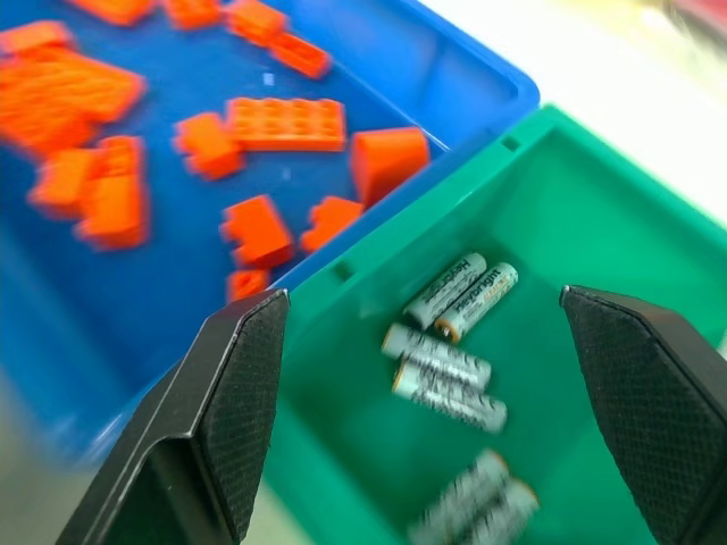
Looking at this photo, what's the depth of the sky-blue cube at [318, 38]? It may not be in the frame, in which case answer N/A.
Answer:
N/A
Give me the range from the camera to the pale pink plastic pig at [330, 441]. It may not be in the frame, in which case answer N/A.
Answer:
N/A
